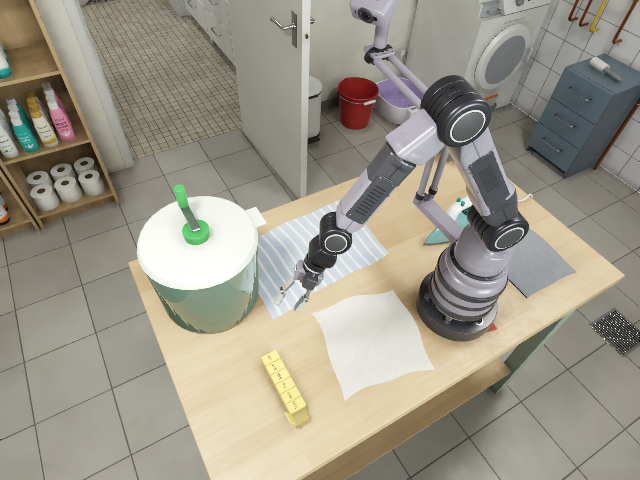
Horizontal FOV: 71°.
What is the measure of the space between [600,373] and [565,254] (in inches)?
41.55

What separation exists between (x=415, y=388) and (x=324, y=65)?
2516 millimetres

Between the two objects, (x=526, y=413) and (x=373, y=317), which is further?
(x=526, y=413)

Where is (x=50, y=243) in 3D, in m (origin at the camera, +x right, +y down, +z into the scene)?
(-1.446, 0.019, 2.399)

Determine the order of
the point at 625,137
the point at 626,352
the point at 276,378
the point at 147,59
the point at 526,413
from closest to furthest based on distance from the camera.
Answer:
the point at 276,378
the point at 526,413
the point at 626,352
the point at 625,137
the point at 147,59

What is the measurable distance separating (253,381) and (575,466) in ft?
4.924

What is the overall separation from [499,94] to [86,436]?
10.695 feet

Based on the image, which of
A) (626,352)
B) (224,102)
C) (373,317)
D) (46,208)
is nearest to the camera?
(373,317)

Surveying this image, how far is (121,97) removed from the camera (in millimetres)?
3296

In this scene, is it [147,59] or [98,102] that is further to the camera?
[147,59]

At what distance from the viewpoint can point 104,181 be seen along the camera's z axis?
101.72 inches

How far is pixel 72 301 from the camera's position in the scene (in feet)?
7.138

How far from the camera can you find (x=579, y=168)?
292.2cm

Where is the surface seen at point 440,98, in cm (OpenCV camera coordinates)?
(17.4, -20.4, 64.4)

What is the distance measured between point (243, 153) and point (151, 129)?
690 millimetres

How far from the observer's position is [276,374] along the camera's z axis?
1.042 metres

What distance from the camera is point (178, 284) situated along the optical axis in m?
0.942

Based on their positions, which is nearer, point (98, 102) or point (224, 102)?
point (98, 102)

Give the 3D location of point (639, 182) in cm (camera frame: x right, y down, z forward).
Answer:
(202.2, -36.4, 282.9)

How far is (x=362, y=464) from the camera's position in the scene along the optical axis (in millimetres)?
1553

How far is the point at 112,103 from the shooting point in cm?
249.5

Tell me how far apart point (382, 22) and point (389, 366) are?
79.2cm

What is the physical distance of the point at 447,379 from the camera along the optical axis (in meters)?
1.075
